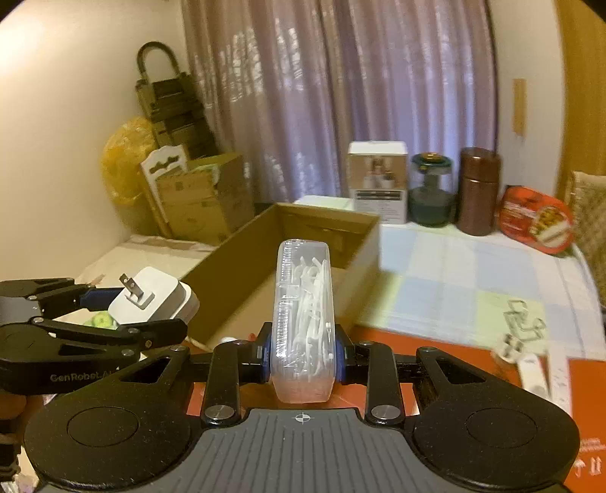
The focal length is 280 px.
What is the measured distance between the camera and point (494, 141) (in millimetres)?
1110

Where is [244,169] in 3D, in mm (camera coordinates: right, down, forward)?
(-285, -456, 1325)

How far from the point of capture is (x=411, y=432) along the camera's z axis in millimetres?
51

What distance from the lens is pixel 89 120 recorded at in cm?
109.5

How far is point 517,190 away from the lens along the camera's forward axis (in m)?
0.51

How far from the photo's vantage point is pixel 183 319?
0.650ft

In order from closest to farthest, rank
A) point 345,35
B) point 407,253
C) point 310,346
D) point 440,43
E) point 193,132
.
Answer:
point 310,346
point 407,253
point 440,43
point 345,35
point 193,132

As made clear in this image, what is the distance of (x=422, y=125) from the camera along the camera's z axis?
4.143 feet

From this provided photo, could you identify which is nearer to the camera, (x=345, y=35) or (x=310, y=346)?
(x=310, y=346)

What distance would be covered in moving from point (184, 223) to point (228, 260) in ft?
3.32

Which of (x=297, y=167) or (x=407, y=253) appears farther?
(x=297, y=167)

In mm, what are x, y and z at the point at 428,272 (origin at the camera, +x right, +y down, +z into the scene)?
(247, 18, 518)

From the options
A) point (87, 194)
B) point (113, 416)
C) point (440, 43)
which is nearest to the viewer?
point (113, 416)

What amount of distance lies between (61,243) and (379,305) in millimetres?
1585

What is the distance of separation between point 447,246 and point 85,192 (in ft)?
5.54

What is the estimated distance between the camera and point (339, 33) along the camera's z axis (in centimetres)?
108.3

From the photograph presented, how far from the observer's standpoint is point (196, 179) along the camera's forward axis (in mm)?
1180

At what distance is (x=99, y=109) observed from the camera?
1132 mm

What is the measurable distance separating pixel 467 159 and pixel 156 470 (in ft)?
2.24

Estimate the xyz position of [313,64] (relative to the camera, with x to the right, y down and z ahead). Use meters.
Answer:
(0.063, -1.106, 1.304)

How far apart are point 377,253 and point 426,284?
0.12m

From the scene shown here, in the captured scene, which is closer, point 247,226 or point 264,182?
point 247,226

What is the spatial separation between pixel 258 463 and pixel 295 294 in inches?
3.51
